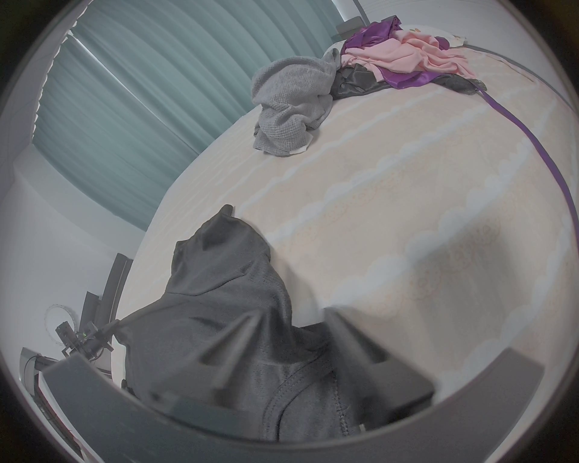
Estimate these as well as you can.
* **the surface at (280, 123) camera depth (mm):** 177
* **camera-to-surface at (222, 117) distance (mm):** 1104
* **depth of the surface at (362, 245) (mm):** 101
